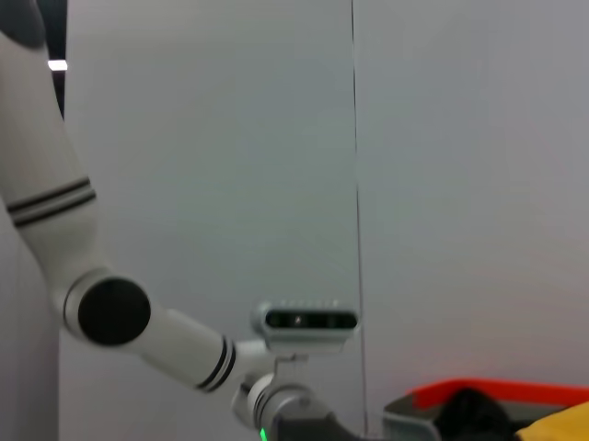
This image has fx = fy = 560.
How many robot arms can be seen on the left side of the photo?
There is one robot arm on the left side.
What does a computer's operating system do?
It manages the computer's hardware and lets other programs run on it.
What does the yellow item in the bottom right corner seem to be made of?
It seems to be made of fabric.
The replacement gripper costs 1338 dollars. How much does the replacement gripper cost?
1338 dollars
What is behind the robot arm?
Behind it are plain, pale grey panels with a thin vertical seam between them.
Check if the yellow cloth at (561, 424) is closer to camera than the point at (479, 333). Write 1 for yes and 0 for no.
1
